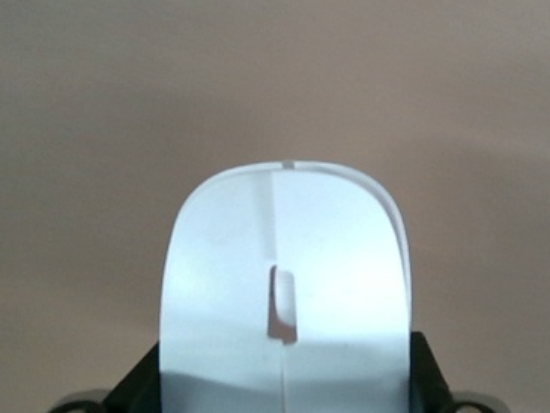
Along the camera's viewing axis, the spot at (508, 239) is 24 centimetres out.
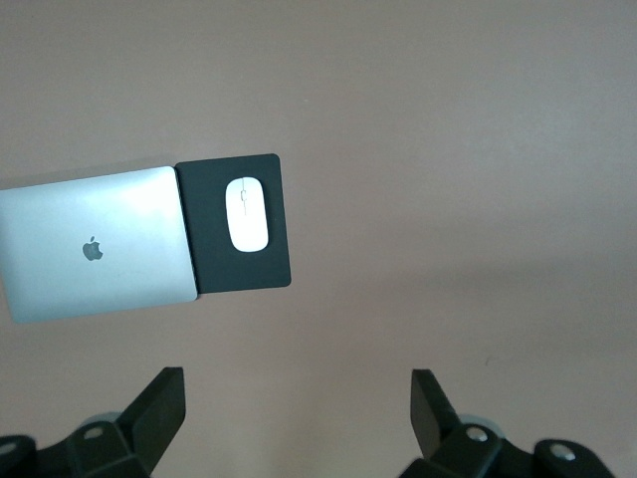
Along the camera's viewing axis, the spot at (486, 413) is 65 centimetres out.
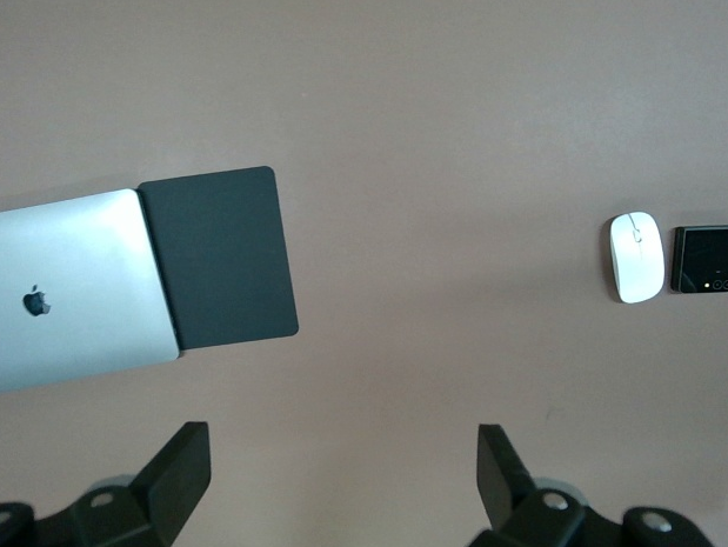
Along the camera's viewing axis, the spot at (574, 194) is 55 centimetres out.
